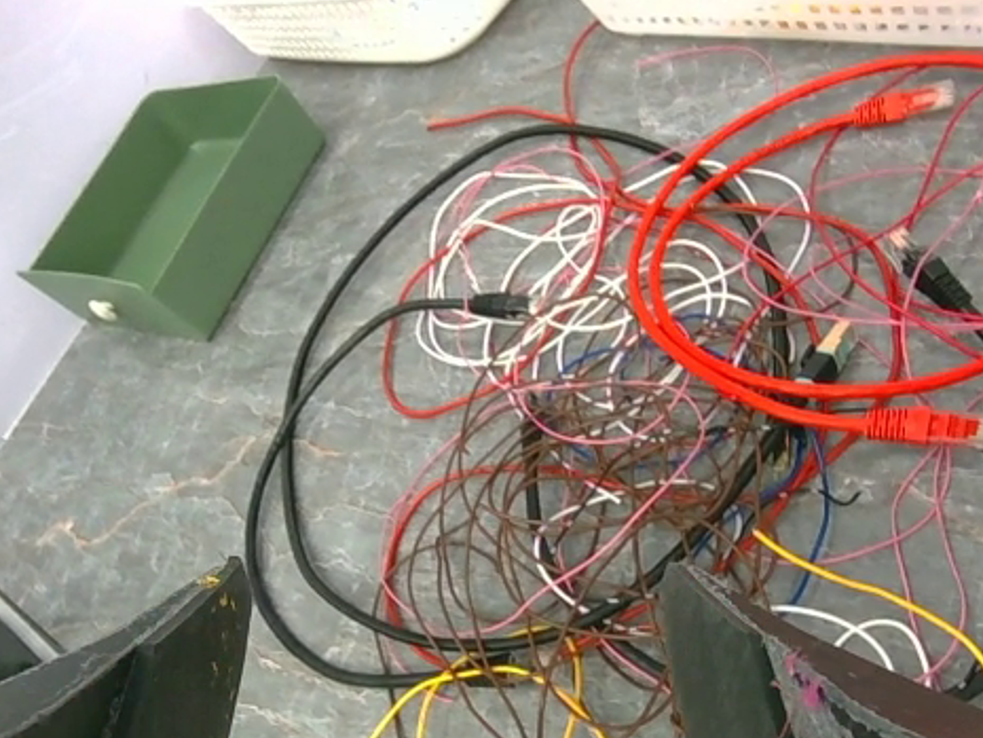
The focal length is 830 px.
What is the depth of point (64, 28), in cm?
69.8
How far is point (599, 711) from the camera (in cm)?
33.7
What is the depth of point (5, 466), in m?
0.658
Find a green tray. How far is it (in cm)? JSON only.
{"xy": [146, 231], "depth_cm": 71.2}
